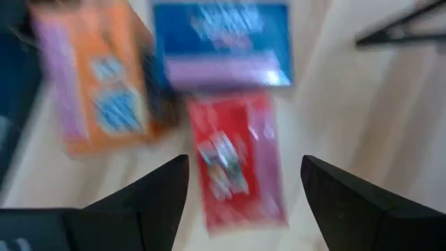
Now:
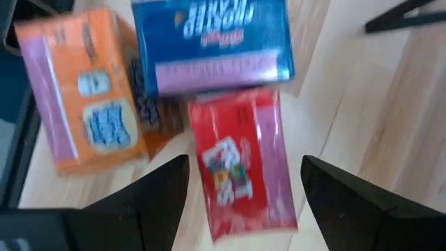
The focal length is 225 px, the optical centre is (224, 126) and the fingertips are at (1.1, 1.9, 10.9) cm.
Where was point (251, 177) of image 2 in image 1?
[246, 173]
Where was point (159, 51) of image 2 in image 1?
[173, 46]
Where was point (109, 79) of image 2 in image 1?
[123, 68]
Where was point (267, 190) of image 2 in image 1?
[261, 187]
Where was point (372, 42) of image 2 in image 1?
[361, 57]
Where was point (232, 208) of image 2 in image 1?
[227, 201]
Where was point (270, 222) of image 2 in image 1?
[263, 216]
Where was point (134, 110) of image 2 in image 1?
[145, 99]
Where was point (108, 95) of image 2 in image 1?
[121, 82]
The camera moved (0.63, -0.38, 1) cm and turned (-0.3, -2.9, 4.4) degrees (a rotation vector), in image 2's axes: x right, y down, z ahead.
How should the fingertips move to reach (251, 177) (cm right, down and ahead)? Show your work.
Match in image 1: (246, 173)
Lens distortion: small
Corrected for the turn = (246, 173) rotated by (0.3, 2.9, -4.4) degrees = (261, 170)
Disparity in x = 261 − 251 = 10 px
Pixels from centre = 261 − 224 = 37 px
Depth = (focal length × move right − pixels from centre × move ahead) ÷ disparity = (225 × 0.63 − 37 × 1) ÷ 10 = (141.75 − 37) ÷ 10 = 104.75 ÷ 10 = 10.5 cm
Right of the camera = (x − centre x) × depth ÷ focal length = (251 − 224) × 10.5 ÷ 225 = 1.3 cm
Down from the camera = (y − centre y) × depth ÷ focal length = (177 − 126) × 10.5 ÷ 225 = 2.4 cm
From the fingertips = (right, down, depth) − fingertips = (1.3, 2.4, 10.5) − (1.1, 1.9, 10.9) = (0.2, 0.5, -0.4) cm
Would closing now pinch that exact spot? yes
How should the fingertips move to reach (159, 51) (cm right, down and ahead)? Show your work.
Match in image 1: (173, 46)
Lens distortion: small
Corrected for the turn = (173, 46) rotated by (0.3, 2.9, -4.4) degrees = (179, 49)
Disparity in x = 179 − 159 = 20 px
Pixels from centre = 179 − 224 = -45 px
Depth = (focal length × move right − pixels from centre × move ahead) ÷ disparity = (225 × 0.63 − (-45) × 1) ÷ 20 = (141.75 − (-45)) ÷ 20 = 186.75 ÷ 20 = 9.3 cm
Right of the camera = (x − centre x) × depth ÷ focal length = (159 − 224) × 9.3 ÷ 225 = -2.7 cm
Down from the camera = (y − centre y) × depth ÷ focal length = (51 − 126) × 9.3 ÷ 225 = -3.1 cm
From the fingertips = (right, down, depth) − fingertips = (-2.7, -3.1, 9.3) − (1.1, 1.9, 10.9) = (-3.8, -5.0, -1.6) cm
Would closing now pinch that exact spot? no
